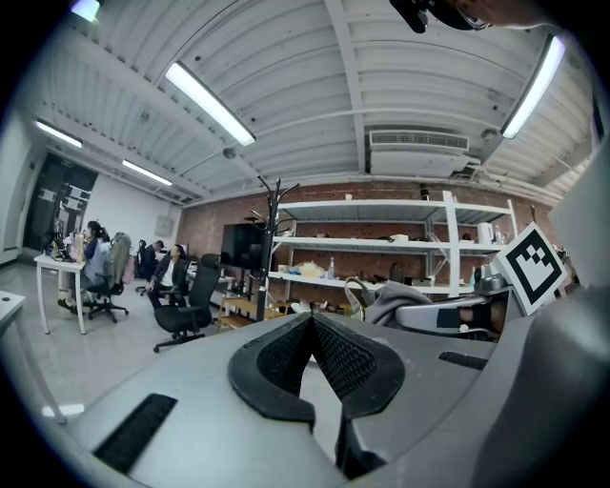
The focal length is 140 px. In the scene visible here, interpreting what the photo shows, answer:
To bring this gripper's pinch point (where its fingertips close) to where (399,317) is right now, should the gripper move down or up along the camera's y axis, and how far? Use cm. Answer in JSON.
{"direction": "down", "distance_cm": 3.7}

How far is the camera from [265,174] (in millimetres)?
2752

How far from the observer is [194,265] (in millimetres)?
2890

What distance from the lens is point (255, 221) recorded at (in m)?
2.197

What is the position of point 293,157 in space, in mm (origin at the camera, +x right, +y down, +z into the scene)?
(-249, -1424, 2201)

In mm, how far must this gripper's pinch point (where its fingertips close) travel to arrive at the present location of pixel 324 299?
2023

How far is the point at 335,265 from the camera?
2.013 metres

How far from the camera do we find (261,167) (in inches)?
98.50

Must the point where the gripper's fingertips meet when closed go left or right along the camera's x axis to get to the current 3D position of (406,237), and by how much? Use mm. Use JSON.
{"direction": "right", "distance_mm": 948}

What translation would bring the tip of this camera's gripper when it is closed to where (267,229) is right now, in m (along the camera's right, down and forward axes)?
(-0.274, -0.142, 0.813)

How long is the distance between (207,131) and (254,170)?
1.162 metres

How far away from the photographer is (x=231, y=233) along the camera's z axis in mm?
2232

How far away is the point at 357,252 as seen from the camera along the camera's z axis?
76.49 inches

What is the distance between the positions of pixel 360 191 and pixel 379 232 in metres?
0.710

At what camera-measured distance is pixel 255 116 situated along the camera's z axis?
140.3cm

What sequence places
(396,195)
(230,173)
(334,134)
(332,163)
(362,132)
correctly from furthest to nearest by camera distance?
(230,173)
(332,163)
(396,195)
(334,134)
(362,132)

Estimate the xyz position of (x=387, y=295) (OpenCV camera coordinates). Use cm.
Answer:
(10.8, 7.3, 17.5)

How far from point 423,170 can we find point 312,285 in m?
2.333

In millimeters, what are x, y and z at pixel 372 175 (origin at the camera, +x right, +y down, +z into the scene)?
(949, -989, 1917)

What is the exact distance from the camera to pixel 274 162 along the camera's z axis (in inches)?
92.64

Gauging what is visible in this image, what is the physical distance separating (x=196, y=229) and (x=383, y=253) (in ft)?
14.211

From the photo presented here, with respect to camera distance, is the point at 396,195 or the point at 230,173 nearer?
the point at 396,195

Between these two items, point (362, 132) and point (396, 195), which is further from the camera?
point (396, 195)

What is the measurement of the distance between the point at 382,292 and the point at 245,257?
7.080 ft

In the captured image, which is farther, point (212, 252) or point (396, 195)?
point (212, 252)

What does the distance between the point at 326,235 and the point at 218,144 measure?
2114 millimetres

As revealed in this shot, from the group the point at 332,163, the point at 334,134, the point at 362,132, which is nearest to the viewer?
the point at 362,132
